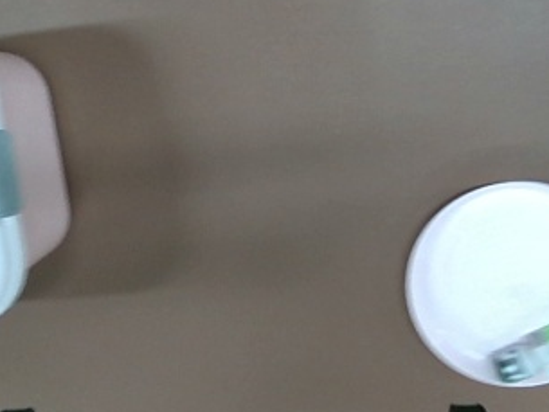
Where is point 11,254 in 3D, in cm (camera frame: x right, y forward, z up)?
(-19.9, 53.3, -3.6)

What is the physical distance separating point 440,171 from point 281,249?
0.160m

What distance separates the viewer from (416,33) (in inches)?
22.95

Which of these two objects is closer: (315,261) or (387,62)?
(387,62)

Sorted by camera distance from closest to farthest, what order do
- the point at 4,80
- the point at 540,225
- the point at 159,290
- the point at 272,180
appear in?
the point at 4,80
the point at 540,225
the point at 272,180
the point at 159,290

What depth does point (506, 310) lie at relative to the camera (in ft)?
2.012

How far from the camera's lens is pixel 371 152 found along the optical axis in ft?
2.011

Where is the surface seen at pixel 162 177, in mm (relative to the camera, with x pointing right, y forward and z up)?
(-104, 656, 28)

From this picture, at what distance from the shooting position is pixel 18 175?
0.528 meters

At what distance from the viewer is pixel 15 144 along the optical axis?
0.550 metres

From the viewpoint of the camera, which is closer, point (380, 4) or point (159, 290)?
point (380, 4)

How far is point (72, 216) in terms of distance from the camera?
26.90 inches

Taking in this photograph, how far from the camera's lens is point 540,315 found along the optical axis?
0.608 m

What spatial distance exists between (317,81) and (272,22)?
65 mm

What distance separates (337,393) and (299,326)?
74mm

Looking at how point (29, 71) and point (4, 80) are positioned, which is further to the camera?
point (29, 71)

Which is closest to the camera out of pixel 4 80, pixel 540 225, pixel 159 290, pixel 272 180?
pixel 4 80

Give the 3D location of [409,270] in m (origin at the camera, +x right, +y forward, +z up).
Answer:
(0.119, 0.614, -0.056)

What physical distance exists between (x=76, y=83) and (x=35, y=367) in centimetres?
29.7

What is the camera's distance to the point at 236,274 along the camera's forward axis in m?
0.663

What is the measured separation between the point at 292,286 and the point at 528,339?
21.4 cm

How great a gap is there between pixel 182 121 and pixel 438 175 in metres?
0.236

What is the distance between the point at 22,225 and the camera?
54.2 cm
